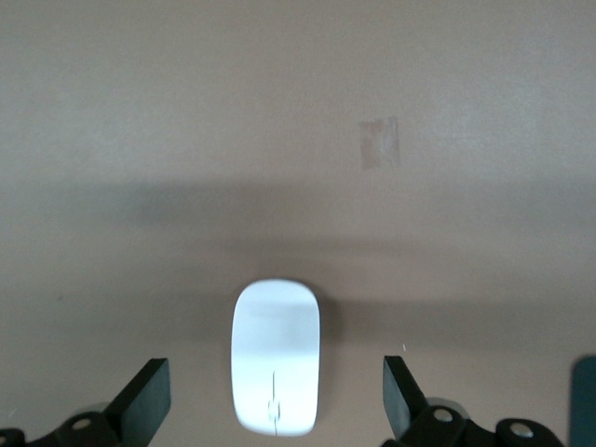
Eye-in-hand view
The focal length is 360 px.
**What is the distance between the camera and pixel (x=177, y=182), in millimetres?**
241 millimetres.

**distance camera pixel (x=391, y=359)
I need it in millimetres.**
143 millimetres.

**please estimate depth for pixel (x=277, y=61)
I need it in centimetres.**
22.0 centimetres.

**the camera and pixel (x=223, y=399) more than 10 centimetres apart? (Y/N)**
Y.

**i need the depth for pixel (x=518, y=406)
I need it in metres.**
0.248 metres.

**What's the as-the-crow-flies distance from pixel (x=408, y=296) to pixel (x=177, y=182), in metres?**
0.172 metres.

